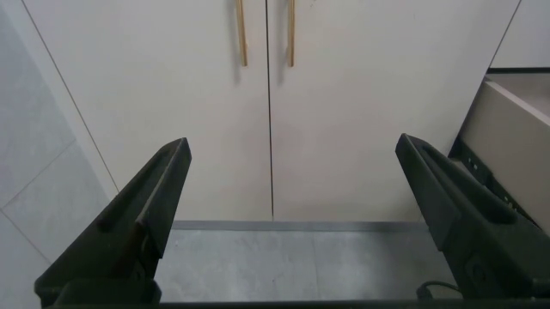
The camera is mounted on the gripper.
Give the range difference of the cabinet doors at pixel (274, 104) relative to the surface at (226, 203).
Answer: Approximately -18.8 cm
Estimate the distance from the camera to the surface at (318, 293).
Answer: Approximately 74.5 cm
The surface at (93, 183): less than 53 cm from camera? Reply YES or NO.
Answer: NO
